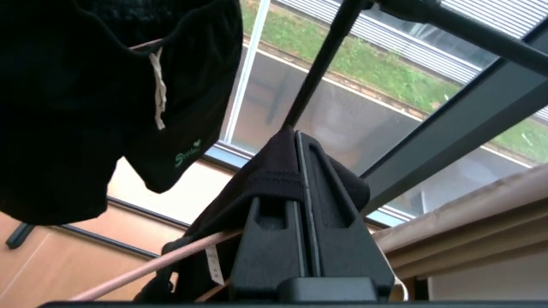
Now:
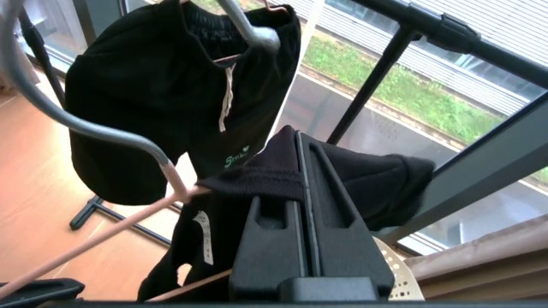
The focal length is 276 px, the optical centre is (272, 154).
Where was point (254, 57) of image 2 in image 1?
[185, 40]
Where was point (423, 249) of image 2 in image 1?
[389, 220]
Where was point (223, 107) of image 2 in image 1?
[157, 101]
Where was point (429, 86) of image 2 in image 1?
[387, 58]
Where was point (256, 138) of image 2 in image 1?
[208, 130]
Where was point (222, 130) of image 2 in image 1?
[161, 127]
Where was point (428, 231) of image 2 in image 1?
[393, 202]
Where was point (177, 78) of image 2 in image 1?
[83, 72]
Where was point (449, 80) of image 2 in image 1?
[405, 51]
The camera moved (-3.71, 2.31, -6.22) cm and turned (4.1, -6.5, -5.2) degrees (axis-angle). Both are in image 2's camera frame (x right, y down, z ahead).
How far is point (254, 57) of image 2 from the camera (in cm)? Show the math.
Same point in image 1: (185, 40)
Lens distortion: small
Without the rotation = (185, 40) rotated by (-4.1, 6.5, 5.2) degrees = (229, 60)
Shift in x = 229 - 254 = -25 px
Pixels from centre = 229 - 272 = -43 px
Depth = (focal length · move right - pixels from centre · move ahead) / shift = (276 · (-3.71) - (-43) · (-6.22)) / (-25) = (-1023.96 - 267.46) / (-25) = -1291.42 / (-25) = 51.7 cm
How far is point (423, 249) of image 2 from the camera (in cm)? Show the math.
Same point in image 1: (389, 220)
Lens distortion: small
Without the rotation = (389, 220) rotated by (-4.1, 6.5, 5.2) degrees = (423, 258)
Shift in y = 258 - 249 = 9 px, too small to triangulate
Depth by eye ≈ 149.5 cm
